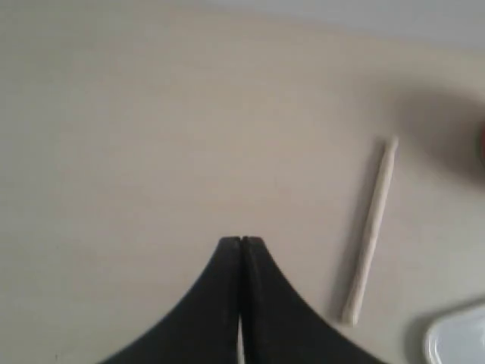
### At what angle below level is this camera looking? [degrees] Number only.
69

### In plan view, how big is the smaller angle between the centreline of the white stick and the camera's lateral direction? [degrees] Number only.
69

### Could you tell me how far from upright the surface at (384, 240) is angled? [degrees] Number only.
90

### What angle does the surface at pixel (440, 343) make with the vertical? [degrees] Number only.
84

